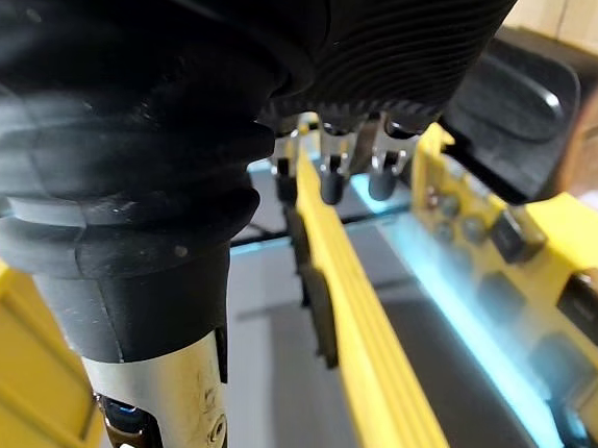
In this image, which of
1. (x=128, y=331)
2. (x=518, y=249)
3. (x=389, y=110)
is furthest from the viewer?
(x=518, y=249)

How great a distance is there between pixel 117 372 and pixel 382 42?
96mm

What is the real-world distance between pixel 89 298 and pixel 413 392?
0.435 m

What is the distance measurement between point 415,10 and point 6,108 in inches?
2.96

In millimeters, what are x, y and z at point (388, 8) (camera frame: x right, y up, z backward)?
(18, 43, -66)

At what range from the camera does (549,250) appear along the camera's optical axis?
0.639m

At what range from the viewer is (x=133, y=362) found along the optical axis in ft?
0.220

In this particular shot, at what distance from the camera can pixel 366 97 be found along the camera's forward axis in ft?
0.306

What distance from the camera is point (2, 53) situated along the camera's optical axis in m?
0.039

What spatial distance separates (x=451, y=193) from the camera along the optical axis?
0.911 meters

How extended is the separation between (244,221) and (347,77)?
4.7 cm

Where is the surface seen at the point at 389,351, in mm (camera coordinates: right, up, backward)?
(129, -181, -446)

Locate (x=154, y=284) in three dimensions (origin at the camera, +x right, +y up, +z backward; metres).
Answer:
(-0.028, -0.012, -0.061)

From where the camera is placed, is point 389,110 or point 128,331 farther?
point 389,110

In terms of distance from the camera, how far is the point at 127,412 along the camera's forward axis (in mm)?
71

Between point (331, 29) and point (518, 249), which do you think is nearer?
point (331, 29)

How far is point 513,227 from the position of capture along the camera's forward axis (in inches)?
27.88

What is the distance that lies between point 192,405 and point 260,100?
0.074m

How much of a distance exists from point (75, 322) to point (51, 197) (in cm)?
2.8

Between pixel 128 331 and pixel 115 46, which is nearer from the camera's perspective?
pixel 115 46

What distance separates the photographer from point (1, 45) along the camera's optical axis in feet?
0.127

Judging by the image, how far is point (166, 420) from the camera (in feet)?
0.246

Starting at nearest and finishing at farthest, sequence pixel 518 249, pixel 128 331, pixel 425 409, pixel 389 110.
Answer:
pixel 128 331, pixel 389 110, pixel 425 409, pixel 518 249
